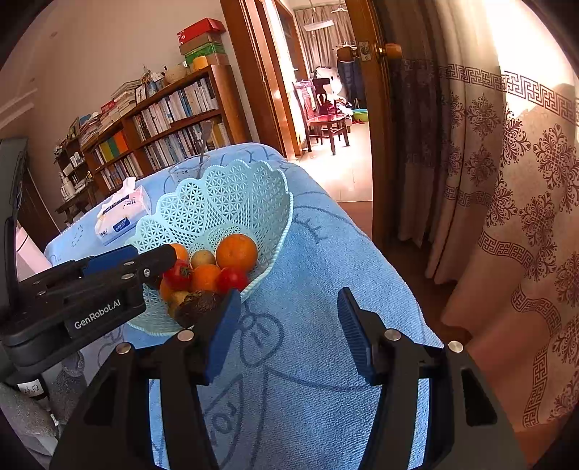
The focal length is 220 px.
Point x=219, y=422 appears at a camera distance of 4.5 in.
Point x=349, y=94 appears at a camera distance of 140.6 in.
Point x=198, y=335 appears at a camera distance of 3.0 in.
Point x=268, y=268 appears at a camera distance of 6.0 in.
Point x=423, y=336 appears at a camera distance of 4.4 in.
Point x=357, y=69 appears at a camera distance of 127.5 in.
